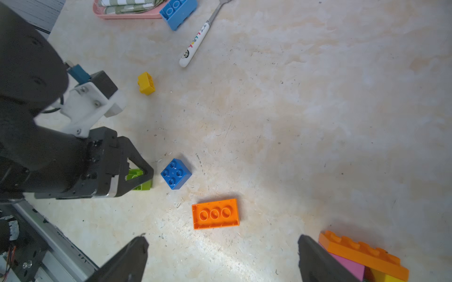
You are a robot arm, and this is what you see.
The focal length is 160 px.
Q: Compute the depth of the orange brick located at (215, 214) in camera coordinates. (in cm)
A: 21.6cm from the camera.
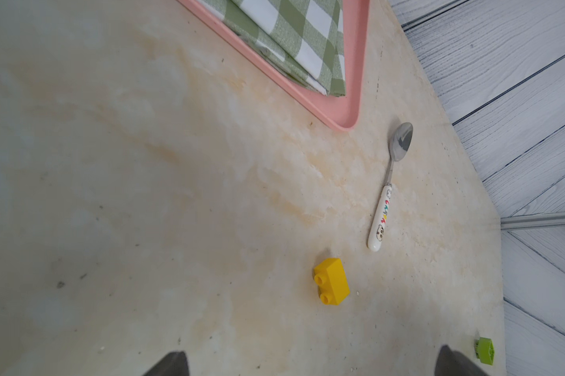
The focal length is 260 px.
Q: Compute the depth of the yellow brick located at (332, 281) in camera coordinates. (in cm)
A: 21.7cm from the camera.
